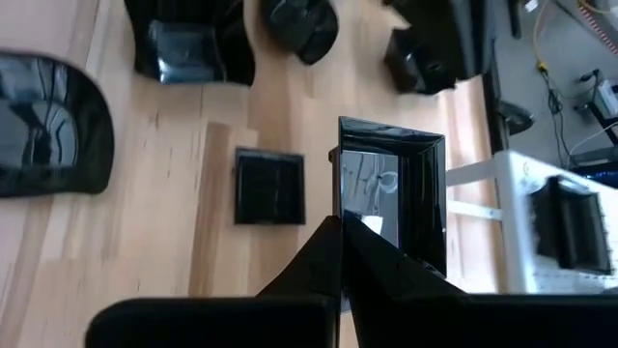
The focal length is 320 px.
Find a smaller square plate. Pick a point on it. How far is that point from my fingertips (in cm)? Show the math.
Where the fingertips would meet: at (345, 228), depth ≈ 10.9 cm
Smaller square plate: at (271, 187), depth ≈ 26.7 cm
Ahead = object depth - fingertip depth = 26.7 - 10.9 = 15.8 cm
Right of the fingertips ≈ -4.7 cm
Down from the fingertips ≈ -0.8 cm
Distance = sqrt(ahead^2 + right^2 + down^2) = sqrt(15.8^2 + (-4.7)^2 + (-0.8)^2) = 16.5 cm
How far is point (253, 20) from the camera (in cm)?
31.1
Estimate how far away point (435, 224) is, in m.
0.12
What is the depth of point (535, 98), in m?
2.54
